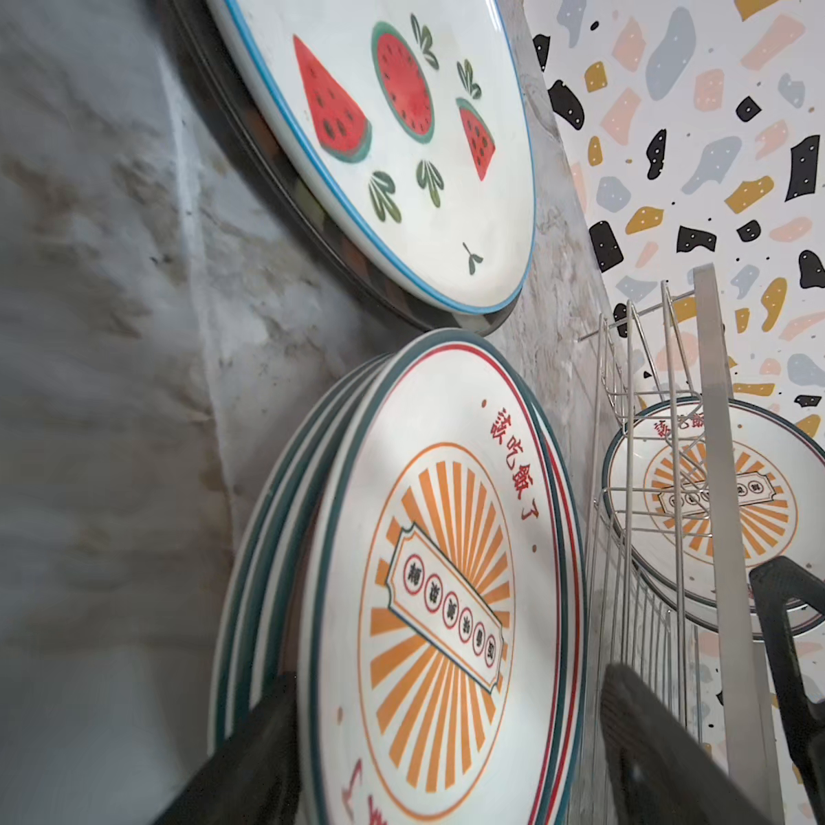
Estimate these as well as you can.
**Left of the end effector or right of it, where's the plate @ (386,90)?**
left

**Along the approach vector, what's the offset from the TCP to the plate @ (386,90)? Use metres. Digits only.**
0.158

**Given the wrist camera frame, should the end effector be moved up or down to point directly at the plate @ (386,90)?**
up

